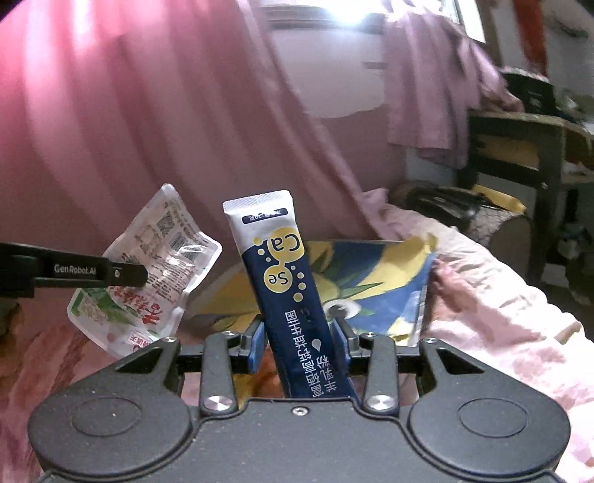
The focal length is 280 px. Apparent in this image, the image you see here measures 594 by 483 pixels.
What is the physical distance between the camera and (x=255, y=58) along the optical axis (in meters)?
0.38

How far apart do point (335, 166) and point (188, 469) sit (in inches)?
18.19

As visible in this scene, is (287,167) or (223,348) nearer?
(223,348)

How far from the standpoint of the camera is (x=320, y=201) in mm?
488

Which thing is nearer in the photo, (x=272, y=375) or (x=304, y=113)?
(x=272, y=375)

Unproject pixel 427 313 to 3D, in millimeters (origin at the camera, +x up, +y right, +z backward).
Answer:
(-76, 172, -343)

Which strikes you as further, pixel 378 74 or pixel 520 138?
pixel 378 74

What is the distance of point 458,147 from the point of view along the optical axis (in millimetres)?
643

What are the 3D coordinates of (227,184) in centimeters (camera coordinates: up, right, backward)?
(14.0, -14.0, -51.6)

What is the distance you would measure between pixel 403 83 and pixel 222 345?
29.93 inches

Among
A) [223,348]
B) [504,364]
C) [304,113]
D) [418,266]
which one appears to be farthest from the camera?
[304,113]

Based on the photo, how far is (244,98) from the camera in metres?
0.46

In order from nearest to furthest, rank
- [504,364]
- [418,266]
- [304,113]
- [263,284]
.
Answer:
[263,284] → [504,364] → [418,266] → [304,113]

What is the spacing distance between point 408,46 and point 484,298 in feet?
2.17

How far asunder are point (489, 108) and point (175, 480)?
33.31 inches

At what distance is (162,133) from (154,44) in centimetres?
18.8

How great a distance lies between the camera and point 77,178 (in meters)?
0.41

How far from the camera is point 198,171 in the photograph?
481 millimetres

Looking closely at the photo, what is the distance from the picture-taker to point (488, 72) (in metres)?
0.46

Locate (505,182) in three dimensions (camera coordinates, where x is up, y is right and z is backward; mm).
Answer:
(197, 552, -577)

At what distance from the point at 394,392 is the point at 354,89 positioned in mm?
722

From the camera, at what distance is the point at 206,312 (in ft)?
1.43

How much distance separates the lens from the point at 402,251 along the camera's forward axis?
16.80 inches
